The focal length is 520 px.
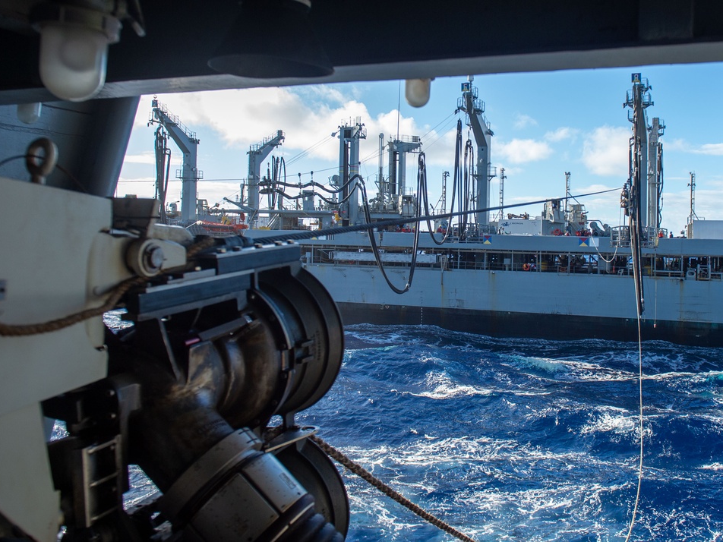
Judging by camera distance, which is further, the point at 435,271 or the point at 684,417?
the point at 435,271

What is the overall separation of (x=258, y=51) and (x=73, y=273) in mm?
1097

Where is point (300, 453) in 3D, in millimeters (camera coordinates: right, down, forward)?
(-329, 982, 2807)

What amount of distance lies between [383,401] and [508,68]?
1456 centimetres

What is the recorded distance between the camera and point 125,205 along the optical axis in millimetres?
1991

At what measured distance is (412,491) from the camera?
10.8 metres

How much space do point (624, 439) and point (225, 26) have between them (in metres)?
14.8

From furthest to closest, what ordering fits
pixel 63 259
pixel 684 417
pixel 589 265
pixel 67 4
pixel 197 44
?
pixel 589 265 → pixel 684 417 → pixel 197 44 → pixel 67 4 → pixel 63 259

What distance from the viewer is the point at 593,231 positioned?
1282 inches

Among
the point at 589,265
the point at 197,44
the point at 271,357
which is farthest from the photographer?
the point at 589,265

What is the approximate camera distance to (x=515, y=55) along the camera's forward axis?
8.51 feet

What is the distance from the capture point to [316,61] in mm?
2149

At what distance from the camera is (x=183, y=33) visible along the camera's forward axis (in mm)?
2968

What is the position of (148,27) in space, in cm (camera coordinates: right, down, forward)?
(-124, -142, 304)

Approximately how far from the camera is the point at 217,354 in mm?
2216

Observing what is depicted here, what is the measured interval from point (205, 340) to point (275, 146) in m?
35.0

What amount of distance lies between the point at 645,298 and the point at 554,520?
1826 centimetres

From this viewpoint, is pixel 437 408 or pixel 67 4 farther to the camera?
pixel 437 408

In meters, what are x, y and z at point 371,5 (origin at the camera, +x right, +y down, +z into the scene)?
(0.05, -1.39, 2.72)

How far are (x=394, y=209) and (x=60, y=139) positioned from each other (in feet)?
97.1

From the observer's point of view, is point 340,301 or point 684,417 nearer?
point 684,417

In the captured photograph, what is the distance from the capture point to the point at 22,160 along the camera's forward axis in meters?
4.39

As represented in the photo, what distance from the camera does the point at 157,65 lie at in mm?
3088
